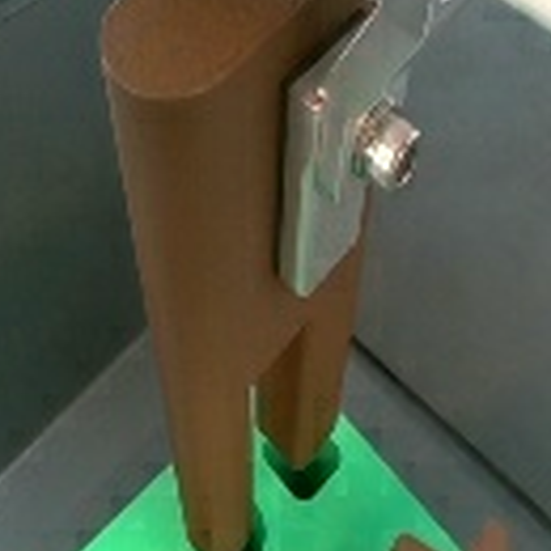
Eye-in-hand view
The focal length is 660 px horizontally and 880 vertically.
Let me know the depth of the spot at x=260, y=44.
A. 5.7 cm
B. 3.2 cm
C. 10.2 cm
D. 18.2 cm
C. 10.2 cm
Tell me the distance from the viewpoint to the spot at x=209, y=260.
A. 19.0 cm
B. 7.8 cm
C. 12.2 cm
C. 12.2 cm
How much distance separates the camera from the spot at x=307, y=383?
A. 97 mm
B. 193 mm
B. 193 mm
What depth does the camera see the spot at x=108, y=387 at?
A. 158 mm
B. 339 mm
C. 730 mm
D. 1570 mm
B. 339 mm
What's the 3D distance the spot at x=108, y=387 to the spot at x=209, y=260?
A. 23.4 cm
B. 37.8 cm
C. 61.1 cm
A. 23.4 cm
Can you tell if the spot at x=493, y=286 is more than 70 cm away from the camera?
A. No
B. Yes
A. No
